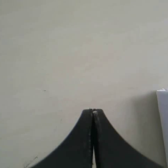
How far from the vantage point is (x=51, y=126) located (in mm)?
305

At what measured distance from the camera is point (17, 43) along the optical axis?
34.0cm

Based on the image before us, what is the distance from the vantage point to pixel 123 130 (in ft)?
1.00

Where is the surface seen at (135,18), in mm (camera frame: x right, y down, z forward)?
(110, -139, 356)

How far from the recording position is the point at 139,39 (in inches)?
13.57

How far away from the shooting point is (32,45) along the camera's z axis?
340 millimetres

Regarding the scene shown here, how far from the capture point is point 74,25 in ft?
1.15

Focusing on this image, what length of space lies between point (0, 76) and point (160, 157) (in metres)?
0.32

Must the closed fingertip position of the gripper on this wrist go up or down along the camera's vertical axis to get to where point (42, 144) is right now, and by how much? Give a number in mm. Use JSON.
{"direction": "down", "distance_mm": 74}

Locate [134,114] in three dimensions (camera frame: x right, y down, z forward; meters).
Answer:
(0.090, 0.055, 0.310)

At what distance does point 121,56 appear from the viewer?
33.6 cm

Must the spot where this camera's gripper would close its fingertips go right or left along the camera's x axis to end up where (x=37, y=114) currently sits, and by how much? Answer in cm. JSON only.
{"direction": "left", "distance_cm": 8.8}

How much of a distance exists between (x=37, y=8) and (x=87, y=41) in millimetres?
126

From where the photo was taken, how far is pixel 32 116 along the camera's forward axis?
0.31 m

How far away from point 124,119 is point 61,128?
112 mm

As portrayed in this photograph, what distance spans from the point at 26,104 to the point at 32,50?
10.4 centimetres

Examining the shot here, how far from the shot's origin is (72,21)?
1.157 ft

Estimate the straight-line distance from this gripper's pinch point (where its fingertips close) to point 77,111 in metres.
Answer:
0.19

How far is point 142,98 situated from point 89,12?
0.21 metres

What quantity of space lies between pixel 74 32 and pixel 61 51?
0.165 ft

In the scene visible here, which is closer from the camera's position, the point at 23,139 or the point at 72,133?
the point at 72,133

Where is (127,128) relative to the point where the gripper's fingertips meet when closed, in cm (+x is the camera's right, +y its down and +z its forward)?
(7.1, 5.2, 18.4)

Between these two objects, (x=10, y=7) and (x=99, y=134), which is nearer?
(x=99, y=134)

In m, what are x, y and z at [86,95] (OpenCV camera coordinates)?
(0.005, 0.020, 0.318)

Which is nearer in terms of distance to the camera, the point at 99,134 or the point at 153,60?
the point at 99,134
